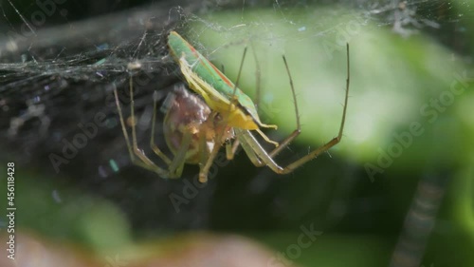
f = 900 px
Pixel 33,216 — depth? approximately 76mm
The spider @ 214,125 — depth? approximately 59mm
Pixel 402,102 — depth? approximately 73mm
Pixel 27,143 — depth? approximately 82mm
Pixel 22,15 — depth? approximately 80mm
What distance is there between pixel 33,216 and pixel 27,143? approximately 8mm
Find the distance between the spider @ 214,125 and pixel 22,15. approximately 30mm
